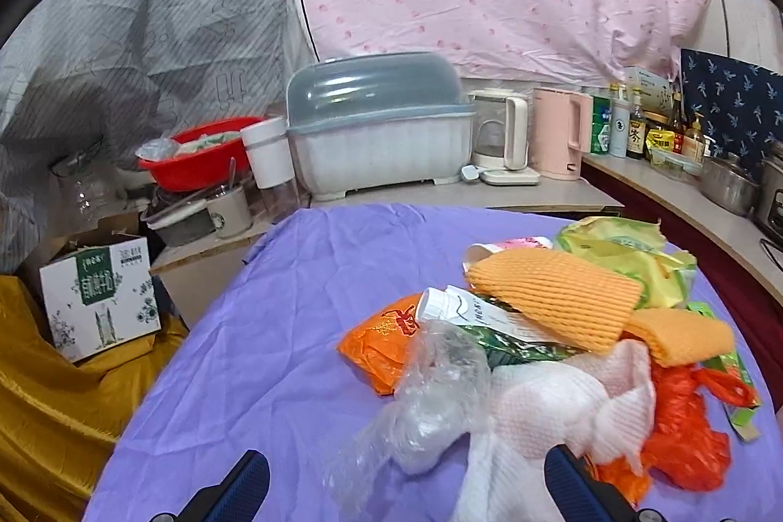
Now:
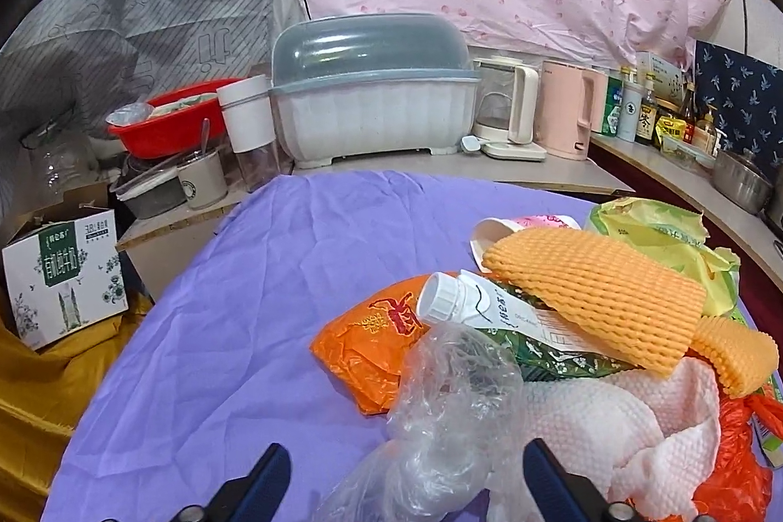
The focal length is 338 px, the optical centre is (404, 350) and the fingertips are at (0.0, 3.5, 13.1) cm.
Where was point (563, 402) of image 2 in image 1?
[526, 378]
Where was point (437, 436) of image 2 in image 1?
[426, 394]
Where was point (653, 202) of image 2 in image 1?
[613, 218]
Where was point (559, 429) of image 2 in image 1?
[521, 397]
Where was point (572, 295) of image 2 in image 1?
[530, 298]
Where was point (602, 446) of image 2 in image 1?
[555, 408]
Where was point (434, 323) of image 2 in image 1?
[425, 322]
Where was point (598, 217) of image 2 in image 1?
[562, 236]
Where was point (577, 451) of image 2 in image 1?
[534, 411]
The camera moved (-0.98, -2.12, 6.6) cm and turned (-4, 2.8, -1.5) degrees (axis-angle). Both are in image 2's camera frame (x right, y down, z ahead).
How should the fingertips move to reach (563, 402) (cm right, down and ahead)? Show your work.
In image 1: (526, 378)
Lens distortion: too large to triangulate
Depth by eye ≈ 15.7 cm
Right of the camera ≈ 8.1 cm
Down from the camera ≈ 2.6 cm
Offset = (right, down, depth) - fingertips = (8.1, 2.6, 15.7) - (0.0, 3.5, 13.1) = (8.1, -0.9, 2.6) cm
Would closing now pinch that exact spot? no
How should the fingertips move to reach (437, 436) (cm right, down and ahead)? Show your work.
In image 1: (426, 394)
Lens distortion: small
Corrected for the turn = (426, 394) rotated by (4, -2.8, 1.5) degrees = (409, 370)
Parallax in y = 370 - 436 = -66 px
Pixels from centre = 370 - 350 = 20 px
Depth = (focal length * move down - pixels from centre * move ahead) / parallax = (338 * (-2.12) - 20 * 6.6) / (-66) = (-716.56 - 132) / (-66) = -848.56 / (-66) = 12.9 cm
Right of the camera = (x - centre x) * depth / focal length = (437 - 404) * 12.9 / 338 = 1.3 cm
Down from the camera = (y - centre y) * depth / focal length = (436 - 350) * 12.9 / 338 = 3.3 cm
Offset = (right, down, depth) - fingertips = (1.3, 3.3, 12.9) - (0.0, 3.5, 13.1) = (1.3, -0.2, -0.2) cm
Would closing now pinch that exact spot? yes
